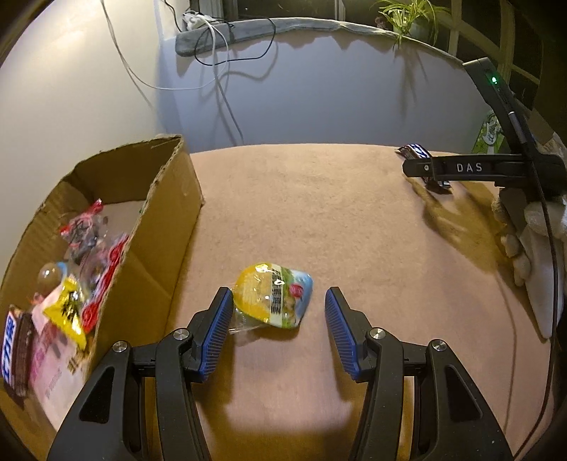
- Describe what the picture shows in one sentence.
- A gripper with two blue-tipped fingers is over a light tan table holding a small shiny package, with a cardboard box of wrapped items on the left and another robotic gripper on the right.
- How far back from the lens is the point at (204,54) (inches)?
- 15.6 inches
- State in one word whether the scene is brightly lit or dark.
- Bright
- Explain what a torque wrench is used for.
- A torque wrench is used to tighten bolts or nuts to a set torque.
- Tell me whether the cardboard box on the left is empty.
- No, it has items inside.
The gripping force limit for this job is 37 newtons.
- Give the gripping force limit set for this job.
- 37 newtons
